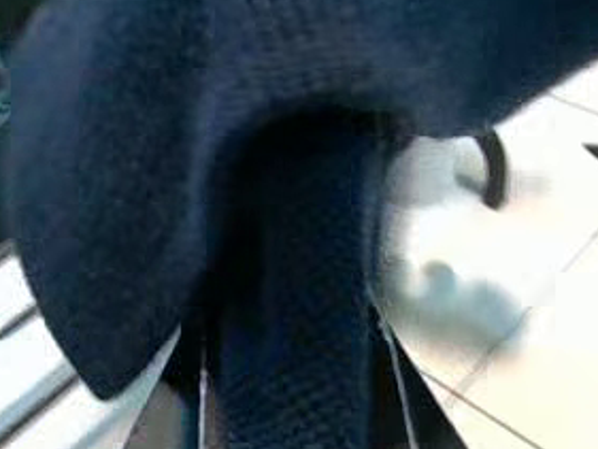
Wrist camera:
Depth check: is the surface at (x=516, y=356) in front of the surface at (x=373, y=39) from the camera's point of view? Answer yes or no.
No.
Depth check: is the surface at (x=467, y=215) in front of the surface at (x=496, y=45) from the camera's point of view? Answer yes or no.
No.
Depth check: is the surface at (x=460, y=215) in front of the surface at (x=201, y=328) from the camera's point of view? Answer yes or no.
No.
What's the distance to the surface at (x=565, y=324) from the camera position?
Approximately 103.3 cm.
